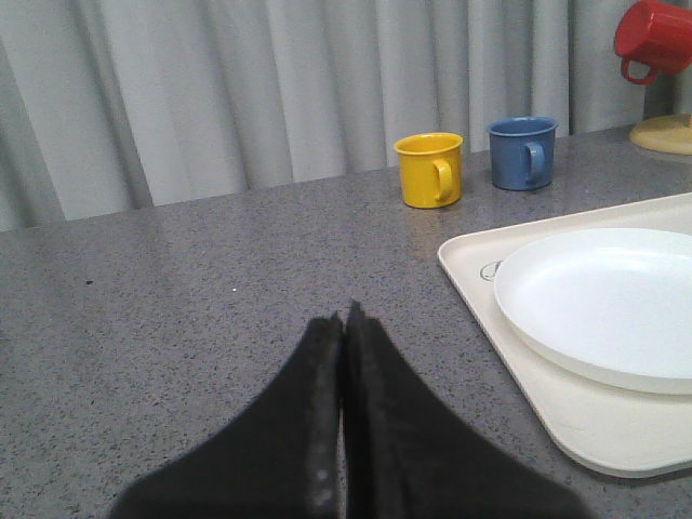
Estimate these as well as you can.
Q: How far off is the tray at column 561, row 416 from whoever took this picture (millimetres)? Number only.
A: 297
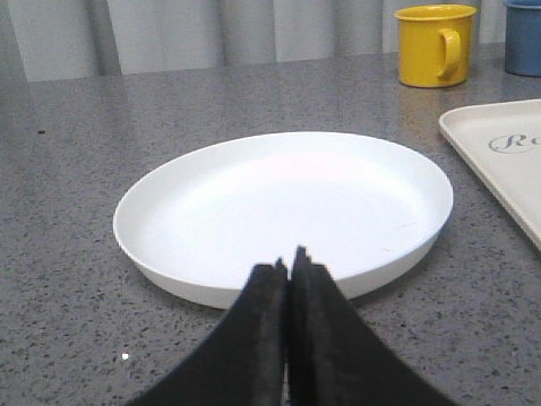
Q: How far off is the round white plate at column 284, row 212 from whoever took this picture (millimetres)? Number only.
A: 331
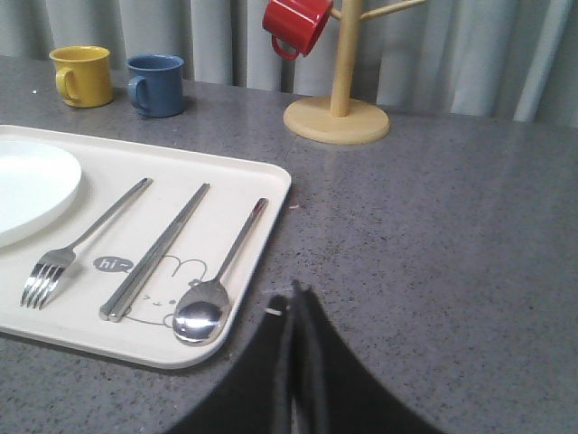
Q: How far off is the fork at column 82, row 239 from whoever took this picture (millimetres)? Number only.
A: 368
